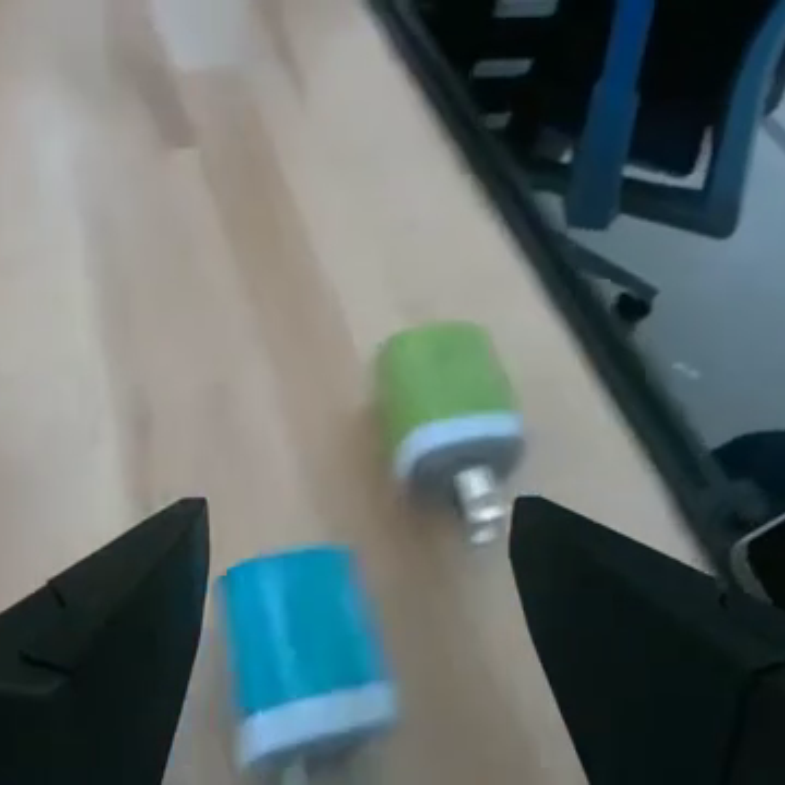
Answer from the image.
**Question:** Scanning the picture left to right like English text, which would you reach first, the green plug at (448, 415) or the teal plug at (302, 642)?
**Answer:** the teal plug

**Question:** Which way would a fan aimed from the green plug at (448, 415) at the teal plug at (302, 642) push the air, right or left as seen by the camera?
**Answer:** left

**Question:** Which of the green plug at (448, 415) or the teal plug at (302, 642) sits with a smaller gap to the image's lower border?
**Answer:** the teal plug

